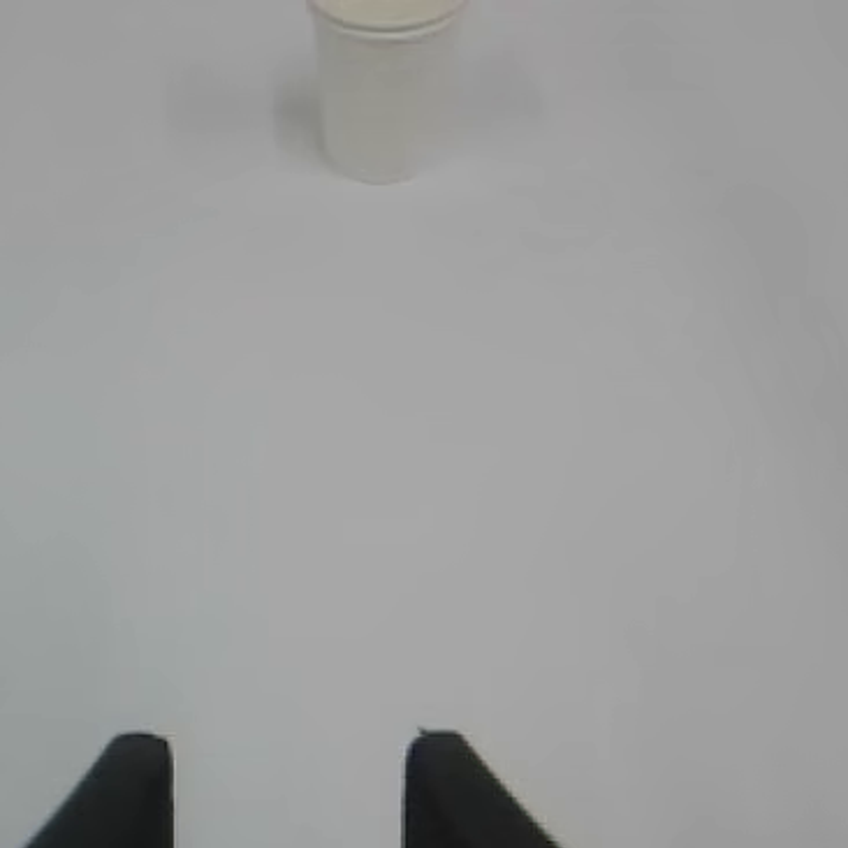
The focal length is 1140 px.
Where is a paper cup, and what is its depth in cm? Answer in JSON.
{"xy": [385, 89], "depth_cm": 51.0}
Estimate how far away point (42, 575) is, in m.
0.425
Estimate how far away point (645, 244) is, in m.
0.529
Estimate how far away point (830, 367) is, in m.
0.481
